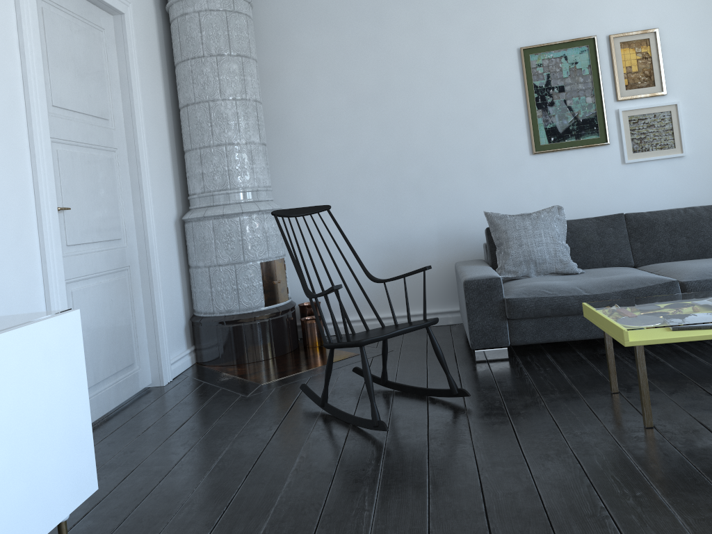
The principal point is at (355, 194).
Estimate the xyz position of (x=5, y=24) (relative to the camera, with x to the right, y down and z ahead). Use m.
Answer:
(-1.57, -0.76, 2.74)

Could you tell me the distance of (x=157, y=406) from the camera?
3384 millimetres

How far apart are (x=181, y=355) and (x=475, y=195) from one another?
241 centimetres

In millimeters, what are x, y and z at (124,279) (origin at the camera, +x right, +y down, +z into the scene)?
(-1374, 506, 3638)

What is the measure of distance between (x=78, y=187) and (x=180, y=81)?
1364 millimetres

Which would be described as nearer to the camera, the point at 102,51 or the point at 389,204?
the point at 102,51

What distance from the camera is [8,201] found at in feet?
8.62

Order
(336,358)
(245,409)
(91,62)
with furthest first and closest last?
(336,358), (91,62), (245,409)

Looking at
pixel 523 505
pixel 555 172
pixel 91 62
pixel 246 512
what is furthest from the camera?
pixel 555 172

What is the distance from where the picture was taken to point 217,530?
6.37ft

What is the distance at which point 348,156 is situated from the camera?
4780mm

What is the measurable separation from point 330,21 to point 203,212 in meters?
1.80

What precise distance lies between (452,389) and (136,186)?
2283 mm

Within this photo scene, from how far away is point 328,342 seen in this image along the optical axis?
2947mm

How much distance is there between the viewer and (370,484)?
2136 mm

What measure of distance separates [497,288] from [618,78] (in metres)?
2.08

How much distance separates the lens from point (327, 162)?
480 cm

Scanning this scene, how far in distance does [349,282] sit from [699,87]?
2976mm

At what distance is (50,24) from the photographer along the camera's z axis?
3.18 meters

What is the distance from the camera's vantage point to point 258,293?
4224 millimetres

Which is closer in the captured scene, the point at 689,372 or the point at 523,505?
the point at 523,505

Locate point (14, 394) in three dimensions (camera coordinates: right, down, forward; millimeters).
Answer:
(-961, 564, 1722)

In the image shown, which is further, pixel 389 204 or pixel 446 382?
pixel 389 204
